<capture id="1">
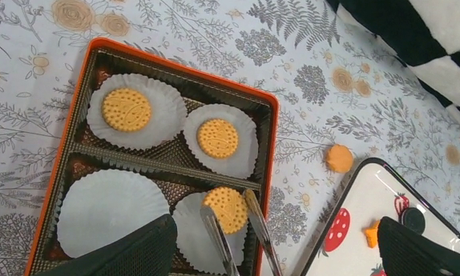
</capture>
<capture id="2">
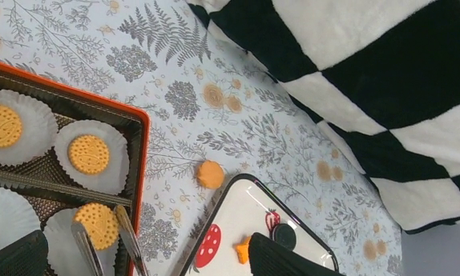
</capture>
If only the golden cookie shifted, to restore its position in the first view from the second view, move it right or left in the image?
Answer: right
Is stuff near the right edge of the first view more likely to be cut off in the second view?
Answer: no
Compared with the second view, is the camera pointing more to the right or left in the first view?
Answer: left
